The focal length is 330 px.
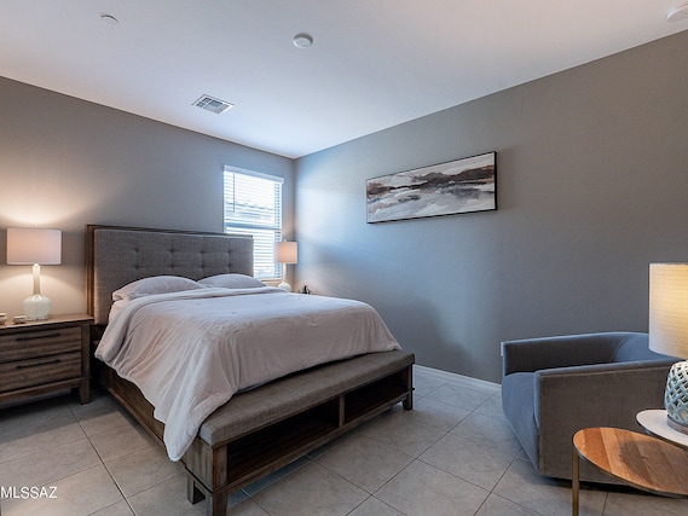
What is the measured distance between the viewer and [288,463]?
1745 mm

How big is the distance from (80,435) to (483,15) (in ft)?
12.2

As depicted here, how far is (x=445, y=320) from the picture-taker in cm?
329

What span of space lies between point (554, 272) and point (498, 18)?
6.08 ft

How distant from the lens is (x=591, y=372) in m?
1.63

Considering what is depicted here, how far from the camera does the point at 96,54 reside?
2360 millimetres

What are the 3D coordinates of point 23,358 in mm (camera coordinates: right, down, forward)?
(-2320, 726, 2362)

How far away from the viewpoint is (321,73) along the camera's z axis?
2.63 m

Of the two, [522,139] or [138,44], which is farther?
[522,139]

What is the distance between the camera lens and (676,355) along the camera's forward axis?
47.5 inches

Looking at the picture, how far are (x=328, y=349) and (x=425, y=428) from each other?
88 cm

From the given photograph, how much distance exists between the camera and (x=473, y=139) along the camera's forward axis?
122 inches

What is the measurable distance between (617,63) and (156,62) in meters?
3.37

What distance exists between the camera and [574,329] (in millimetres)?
2594

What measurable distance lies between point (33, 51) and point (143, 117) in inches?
43.2

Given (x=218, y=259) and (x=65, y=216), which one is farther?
(x=218, y=259)

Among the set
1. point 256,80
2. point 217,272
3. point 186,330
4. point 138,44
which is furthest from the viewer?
point 217,272

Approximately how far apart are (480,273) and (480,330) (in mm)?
519

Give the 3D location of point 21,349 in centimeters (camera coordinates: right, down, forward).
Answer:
(-233, 66, 235)

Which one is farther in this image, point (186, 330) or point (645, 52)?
point (645, 52)

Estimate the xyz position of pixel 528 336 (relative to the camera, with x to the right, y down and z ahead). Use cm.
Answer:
(154, 65, 279)

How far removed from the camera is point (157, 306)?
2.42 m

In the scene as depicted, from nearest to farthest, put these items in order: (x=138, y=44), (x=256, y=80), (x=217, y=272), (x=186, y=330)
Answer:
(x=186, y=330), (x=138, y=44), (x=256, y=80), (x=217, y=272)
